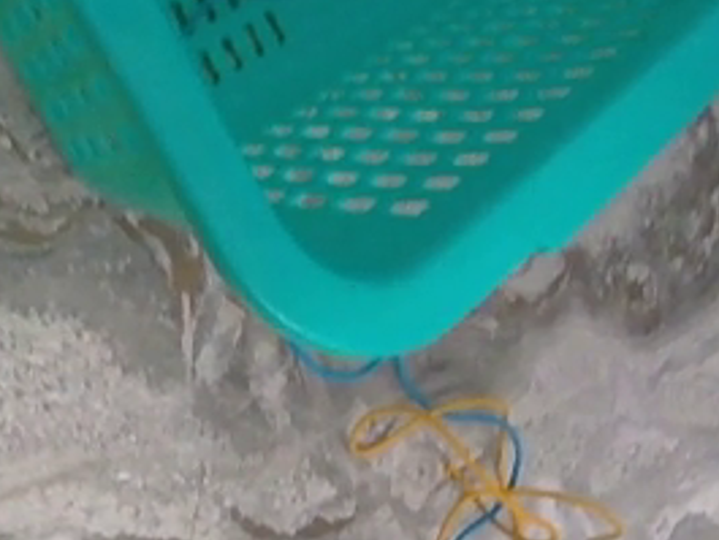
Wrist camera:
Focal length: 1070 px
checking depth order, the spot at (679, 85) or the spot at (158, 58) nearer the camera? The spot at (158, 58).
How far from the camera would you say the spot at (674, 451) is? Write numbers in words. Thirty-nine centimetres.
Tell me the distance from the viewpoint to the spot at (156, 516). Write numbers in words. Twenty-seven centimetres.
